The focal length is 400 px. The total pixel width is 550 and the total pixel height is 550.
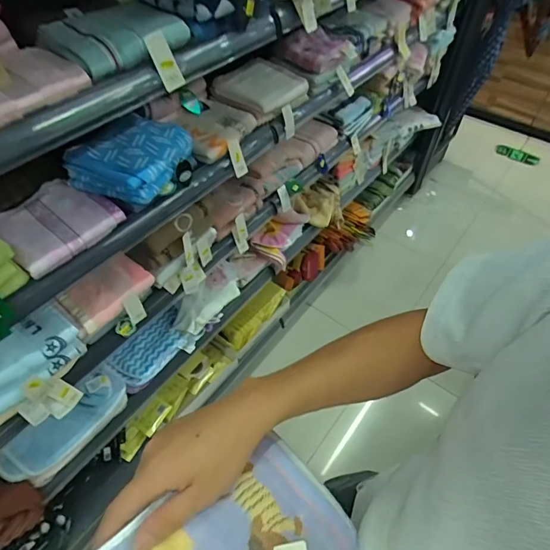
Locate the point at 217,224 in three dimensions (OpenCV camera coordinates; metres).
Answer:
(-0.153, -0.135, 1.061)

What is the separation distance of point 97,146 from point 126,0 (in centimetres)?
25.4

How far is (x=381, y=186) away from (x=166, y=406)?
1546mm

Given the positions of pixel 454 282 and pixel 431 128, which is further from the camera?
pixel 431 128

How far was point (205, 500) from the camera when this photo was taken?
0.311 m

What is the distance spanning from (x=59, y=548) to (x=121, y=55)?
128.9 centimetres

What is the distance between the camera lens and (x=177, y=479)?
307mm

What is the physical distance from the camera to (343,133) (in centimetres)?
142.3

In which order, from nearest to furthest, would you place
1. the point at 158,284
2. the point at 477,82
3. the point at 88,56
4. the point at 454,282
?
the point at 454,282, the point at 88,56, the point at 158,284, the point at 477,82

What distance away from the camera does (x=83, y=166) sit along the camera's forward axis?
72.3 cm

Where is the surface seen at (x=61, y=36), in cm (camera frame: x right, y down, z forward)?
(-31.4, -35.1, 58.6)

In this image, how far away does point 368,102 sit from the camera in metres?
1.484

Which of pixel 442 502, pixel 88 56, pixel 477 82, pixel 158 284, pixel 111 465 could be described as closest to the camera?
pixel 442 502

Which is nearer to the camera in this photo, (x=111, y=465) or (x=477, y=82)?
(x=111, y=465)

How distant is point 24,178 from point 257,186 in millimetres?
583

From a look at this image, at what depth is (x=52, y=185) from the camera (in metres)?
0.772

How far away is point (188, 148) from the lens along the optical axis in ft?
2.725

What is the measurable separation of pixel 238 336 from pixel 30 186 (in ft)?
2.984

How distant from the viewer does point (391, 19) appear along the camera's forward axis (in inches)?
49.04

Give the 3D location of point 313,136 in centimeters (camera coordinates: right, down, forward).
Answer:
(13.2, -46.7, 134.7)

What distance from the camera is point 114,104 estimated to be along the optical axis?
1.995 ft

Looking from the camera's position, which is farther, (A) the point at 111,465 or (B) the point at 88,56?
(A) the point at 111,465

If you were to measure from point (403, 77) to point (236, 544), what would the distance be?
1.686 meters
